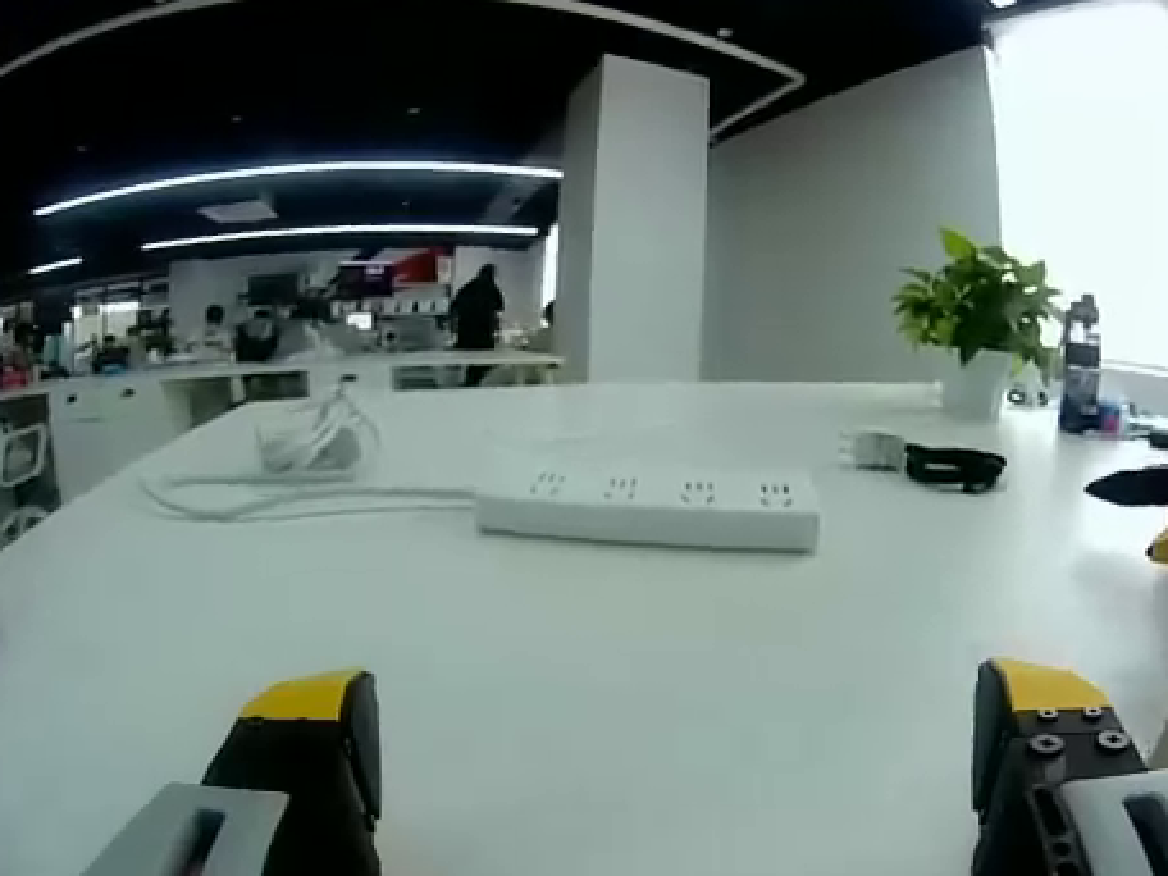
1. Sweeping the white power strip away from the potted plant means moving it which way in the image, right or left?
Left.
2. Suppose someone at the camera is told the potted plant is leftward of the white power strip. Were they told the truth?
No.
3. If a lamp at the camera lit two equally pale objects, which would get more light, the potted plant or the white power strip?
The white power strip.
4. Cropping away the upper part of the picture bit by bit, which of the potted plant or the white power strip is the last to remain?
The white power strip.
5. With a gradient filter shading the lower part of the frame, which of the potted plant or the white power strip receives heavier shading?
The white power strip.
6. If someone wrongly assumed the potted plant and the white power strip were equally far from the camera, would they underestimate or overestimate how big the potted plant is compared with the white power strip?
Underestimate.
